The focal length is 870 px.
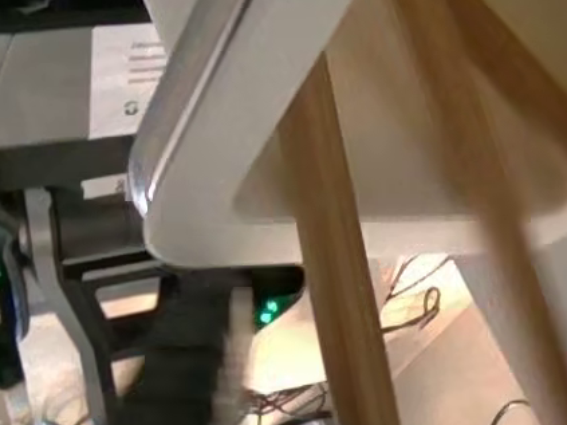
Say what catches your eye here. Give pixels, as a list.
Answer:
- wooden chopsticks [359,400]

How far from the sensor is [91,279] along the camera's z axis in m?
0.740

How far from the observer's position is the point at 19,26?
1.672ft

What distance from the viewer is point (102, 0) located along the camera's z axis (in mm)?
526

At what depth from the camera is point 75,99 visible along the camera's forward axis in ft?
1.836

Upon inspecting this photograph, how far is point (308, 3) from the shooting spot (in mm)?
87

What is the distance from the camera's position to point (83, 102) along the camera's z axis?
56.4 cm

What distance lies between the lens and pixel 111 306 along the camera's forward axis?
2.500 ft
